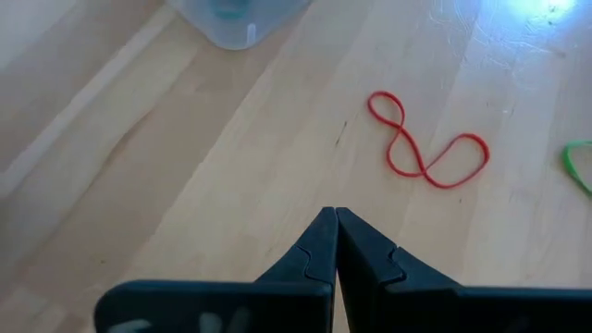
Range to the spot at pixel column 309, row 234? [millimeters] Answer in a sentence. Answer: The spot at pixel column 309, row 234 sits about 82 mm away.
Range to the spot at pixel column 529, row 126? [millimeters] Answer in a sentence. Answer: The spot at pixel column 529, row 126 sits about 255 mm away.
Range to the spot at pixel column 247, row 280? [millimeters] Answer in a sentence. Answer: The spot at pixel column 247, row 280 sits about 179 mm away.
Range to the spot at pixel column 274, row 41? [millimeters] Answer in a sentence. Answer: The spot at pixel column 274, row 41 sits about 235 mm away.
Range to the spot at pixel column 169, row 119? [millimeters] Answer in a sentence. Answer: The spot at pixel column 169, row 119 sits about 201 mm away.
